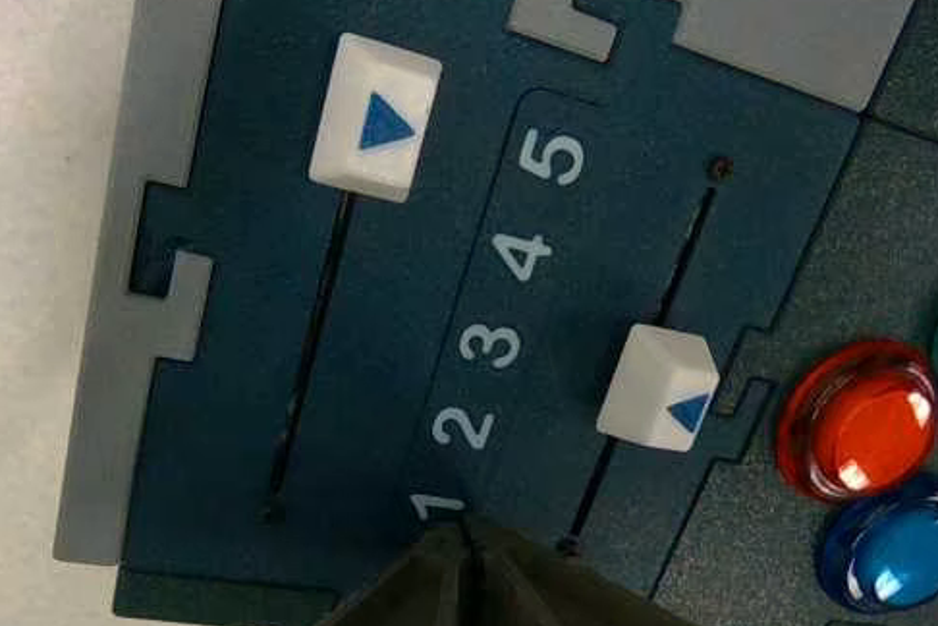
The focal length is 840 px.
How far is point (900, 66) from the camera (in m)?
0.13
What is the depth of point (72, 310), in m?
0.20
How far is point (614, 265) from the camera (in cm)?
13.3
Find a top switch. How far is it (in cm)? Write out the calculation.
Location: (383, 76)
Edge pixels: (355, 192), (392, 46)
Size in pixels = √((392 - 355)² + (192 - 46)²) = 151 px
Physical size ≈ 1.8 cm
Depth = focal length · physical size / size in pixels = 840 · 1.8 / 151 = 10.0 cm
